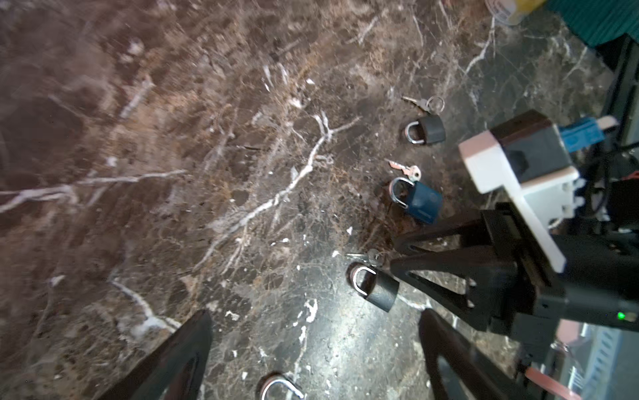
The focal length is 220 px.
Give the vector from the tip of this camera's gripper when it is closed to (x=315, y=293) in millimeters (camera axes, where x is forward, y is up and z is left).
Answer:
(134, -44, -3)

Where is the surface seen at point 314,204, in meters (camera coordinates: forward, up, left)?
(0.240, -0.012, -0.001)

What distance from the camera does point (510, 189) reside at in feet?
0.456

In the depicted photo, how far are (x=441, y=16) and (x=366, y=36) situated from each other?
125mm

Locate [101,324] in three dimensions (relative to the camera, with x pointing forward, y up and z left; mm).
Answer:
(189, -104, 178)

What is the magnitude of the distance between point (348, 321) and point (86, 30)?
0.373m

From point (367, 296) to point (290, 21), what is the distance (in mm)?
299

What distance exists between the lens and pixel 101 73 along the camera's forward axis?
8.44 inches

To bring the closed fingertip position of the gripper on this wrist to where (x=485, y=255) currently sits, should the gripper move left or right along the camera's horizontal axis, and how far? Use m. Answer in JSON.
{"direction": "right", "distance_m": 0.123}

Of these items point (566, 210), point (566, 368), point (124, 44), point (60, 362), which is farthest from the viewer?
point (566, 368)

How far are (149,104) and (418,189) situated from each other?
0.952ft

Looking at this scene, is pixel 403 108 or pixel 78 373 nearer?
pixel 78 373

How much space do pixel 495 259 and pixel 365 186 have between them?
0.427ft

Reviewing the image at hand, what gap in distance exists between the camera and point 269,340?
0.213 m

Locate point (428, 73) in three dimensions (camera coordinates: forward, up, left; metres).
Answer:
(0.294, 0.147, -0.152)

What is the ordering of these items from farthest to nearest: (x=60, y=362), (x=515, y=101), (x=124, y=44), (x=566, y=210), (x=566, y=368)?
(x=515, y=101) > (x=566, y=368) > (x=124, y=44) > (x=60, y=362) > (x=566, y=210)

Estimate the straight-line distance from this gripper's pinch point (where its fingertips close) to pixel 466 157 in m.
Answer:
0.136

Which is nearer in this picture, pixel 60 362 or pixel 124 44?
pixel 60 362

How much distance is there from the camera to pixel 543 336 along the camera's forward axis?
0.139m

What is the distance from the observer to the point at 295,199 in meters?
0.236

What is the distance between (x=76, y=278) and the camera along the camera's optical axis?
0.621 feet

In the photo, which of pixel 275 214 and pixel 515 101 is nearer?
pixel 275 214

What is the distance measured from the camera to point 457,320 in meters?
0.255

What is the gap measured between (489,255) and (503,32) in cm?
35.3

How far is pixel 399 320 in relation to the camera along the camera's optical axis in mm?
242

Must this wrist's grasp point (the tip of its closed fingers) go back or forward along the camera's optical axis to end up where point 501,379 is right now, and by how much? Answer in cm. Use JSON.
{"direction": "back", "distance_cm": 3.5}

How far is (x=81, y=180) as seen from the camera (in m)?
0.199
